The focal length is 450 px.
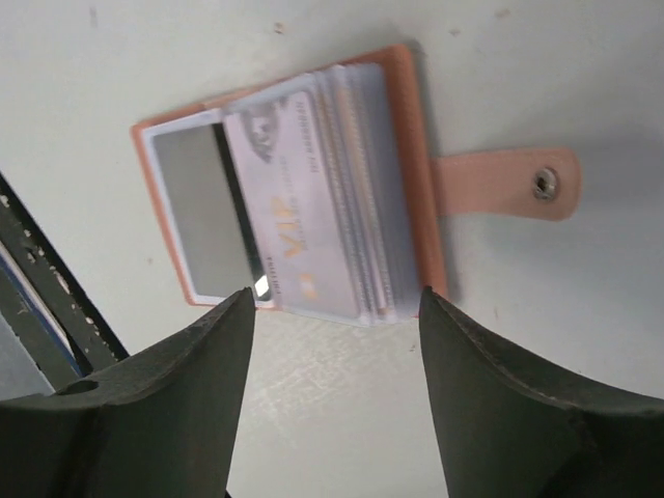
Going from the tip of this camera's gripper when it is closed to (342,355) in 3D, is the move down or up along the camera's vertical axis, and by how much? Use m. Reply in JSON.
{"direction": "down", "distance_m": 0.035}

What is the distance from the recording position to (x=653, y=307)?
0.144 meters

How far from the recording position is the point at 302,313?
0.648 feet

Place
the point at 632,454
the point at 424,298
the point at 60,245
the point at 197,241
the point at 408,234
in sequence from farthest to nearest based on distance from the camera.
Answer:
the point at 60,245 > the point at 197,241 > the point at 408,234 > the point at 424,298 > the point at 632,454

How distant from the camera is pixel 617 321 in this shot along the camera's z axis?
0.496ft

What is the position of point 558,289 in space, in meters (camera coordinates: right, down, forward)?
(0.081, 0.015, 0.158)

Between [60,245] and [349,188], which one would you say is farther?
[60,245]

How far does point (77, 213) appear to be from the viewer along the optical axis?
0.297m

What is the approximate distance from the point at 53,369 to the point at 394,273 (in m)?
0.356

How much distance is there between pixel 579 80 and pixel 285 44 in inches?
4.29

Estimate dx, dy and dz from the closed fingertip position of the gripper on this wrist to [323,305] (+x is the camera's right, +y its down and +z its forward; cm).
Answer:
(-0.5, 0.6, 3.5)

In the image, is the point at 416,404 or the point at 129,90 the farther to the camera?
the point at 129,90

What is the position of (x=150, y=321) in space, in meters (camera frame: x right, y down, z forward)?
(-0.119, 0.047, 0.296)

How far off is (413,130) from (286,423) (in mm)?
184

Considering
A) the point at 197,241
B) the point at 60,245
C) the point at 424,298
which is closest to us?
the point at 424,298

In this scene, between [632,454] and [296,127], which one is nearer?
[632,454]

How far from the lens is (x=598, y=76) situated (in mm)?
131

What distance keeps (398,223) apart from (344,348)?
80 millimetres

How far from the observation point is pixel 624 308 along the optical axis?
0.149 metres

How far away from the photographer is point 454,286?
0.584ft

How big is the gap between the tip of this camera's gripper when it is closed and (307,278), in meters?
0.039

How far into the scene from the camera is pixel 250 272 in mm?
212

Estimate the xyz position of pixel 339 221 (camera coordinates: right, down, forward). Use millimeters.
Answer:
(3, -10, 164)

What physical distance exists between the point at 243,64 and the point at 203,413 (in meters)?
0.150

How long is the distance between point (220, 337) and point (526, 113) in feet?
0.385

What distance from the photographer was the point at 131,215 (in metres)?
0.268

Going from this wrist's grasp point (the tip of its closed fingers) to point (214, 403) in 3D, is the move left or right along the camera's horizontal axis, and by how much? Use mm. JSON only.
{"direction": "left", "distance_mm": 28}
